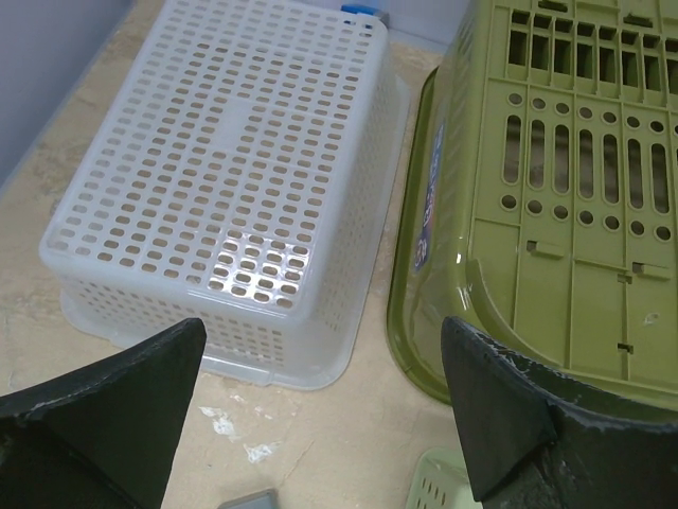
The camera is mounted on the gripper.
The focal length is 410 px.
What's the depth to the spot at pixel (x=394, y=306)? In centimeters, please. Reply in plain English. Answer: The camera is 36.8 cm from the spot at pixel (x=394, y=306).
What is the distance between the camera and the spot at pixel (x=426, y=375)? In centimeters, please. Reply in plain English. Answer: Maybe 34.8 cm.
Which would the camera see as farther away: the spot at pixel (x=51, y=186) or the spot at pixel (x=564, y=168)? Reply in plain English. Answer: The spot at pixel (x=51, y=186).
